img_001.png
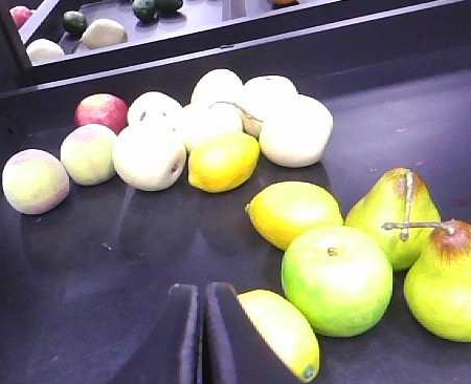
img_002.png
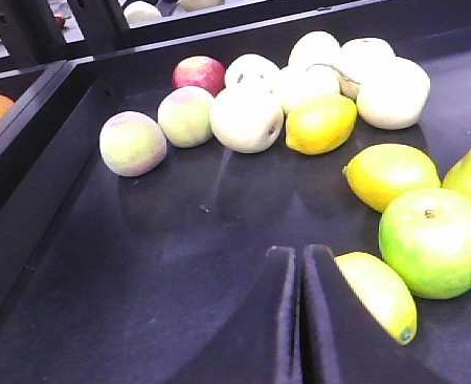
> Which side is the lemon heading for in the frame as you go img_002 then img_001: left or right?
left
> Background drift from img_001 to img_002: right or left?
right
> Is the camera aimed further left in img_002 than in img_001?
yes
